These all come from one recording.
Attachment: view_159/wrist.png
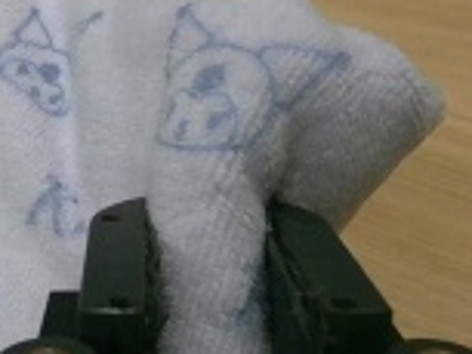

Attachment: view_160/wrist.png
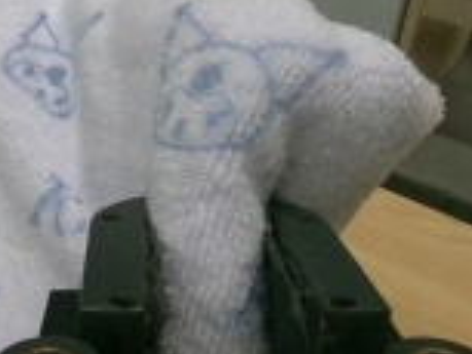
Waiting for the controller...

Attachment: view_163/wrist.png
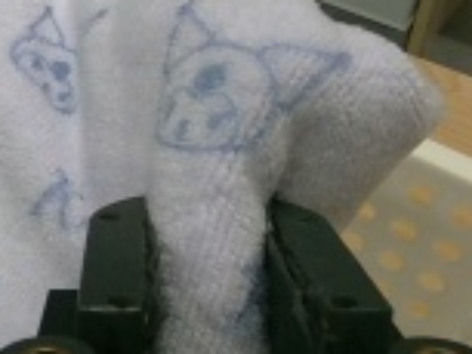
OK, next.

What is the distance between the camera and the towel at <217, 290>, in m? 0.087 m
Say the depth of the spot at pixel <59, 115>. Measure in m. 0.123 m
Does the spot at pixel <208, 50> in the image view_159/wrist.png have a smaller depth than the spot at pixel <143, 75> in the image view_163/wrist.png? Yes
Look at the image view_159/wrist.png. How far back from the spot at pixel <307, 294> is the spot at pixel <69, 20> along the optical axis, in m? 0.061 m
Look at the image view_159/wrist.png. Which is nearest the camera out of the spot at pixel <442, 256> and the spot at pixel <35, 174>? The spot at pixel <35, 174>
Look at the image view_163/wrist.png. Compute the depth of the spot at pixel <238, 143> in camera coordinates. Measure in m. 0.091 m
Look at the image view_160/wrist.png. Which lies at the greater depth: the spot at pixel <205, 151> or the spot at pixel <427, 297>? The spot at pixel <427, 297>
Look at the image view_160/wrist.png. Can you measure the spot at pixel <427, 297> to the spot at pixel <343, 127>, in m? 0.348 m
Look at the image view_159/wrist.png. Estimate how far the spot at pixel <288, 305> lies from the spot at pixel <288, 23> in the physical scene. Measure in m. 0.039 m
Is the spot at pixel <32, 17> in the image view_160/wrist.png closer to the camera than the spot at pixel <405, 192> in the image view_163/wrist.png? Yes
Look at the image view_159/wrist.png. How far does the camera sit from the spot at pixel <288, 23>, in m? 0.094 m
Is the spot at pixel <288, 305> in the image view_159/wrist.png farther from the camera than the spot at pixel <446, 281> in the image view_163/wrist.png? No
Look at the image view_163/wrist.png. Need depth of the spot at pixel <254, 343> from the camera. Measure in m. 0.087 m
